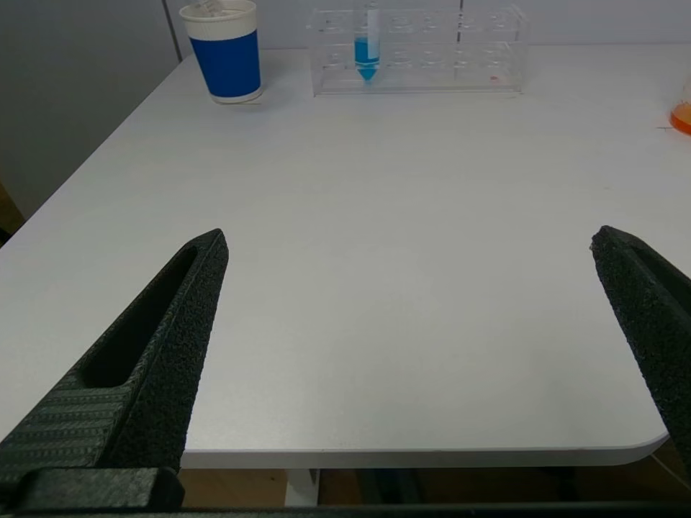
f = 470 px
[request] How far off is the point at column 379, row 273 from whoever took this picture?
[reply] 309 mm.
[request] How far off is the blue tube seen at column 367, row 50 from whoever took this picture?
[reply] 521 mm.
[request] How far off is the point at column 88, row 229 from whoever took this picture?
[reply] 369 mm.
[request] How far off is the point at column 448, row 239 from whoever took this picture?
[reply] 329 mm.
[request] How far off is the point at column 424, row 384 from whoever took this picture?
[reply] 244 mm.
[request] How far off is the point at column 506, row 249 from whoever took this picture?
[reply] 316 mm.
